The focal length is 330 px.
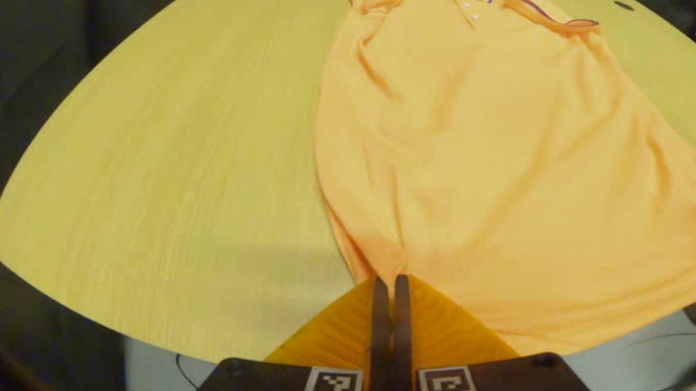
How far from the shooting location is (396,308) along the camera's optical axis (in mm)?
124

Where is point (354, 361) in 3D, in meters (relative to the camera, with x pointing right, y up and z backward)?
(0.000, -0.061, -0.092)

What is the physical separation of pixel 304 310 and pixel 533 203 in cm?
15.8

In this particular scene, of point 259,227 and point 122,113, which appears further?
point 122,113

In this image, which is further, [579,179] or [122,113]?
[122,113]

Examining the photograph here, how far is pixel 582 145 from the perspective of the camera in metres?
0.205

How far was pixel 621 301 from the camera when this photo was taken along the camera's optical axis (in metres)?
0.134

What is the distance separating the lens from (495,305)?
15.3 cm

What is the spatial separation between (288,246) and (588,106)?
0.288m

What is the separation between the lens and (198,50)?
0.338 m

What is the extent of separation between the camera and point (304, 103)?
262 mm

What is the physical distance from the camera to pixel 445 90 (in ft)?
0.848

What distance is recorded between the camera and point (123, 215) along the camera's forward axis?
20.6 cm

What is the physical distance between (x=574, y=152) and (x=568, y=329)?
0.152 metres

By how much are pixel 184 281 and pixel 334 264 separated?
96 mm

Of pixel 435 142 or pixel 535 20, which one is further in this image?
pixel 535 20

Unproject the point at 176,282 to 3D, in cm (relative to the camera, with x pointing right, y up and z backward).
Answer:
(-10.8, -6.7, -17.8)

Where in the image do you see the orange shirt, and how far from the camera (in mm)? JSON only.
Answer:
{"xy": [490, 149], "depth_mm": 216}
